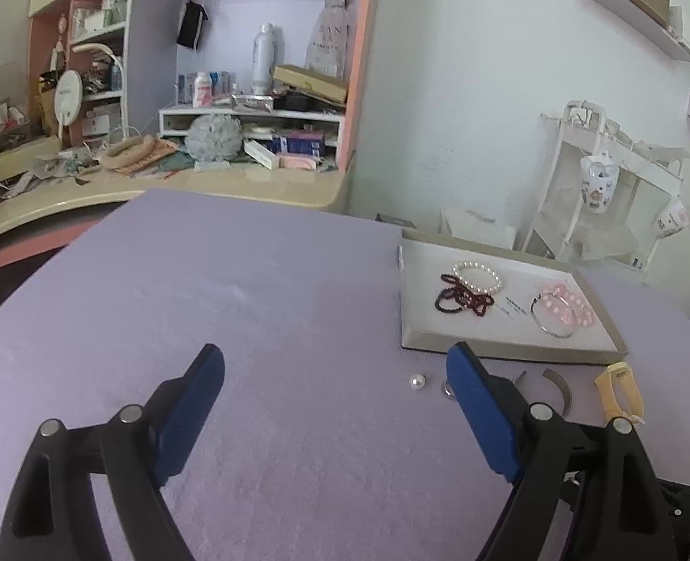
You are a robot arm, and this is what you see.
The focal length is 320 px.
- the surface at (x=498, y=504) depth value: 170mm
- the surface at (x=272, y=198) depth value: 532mm
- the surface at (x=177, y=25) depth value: 647mm
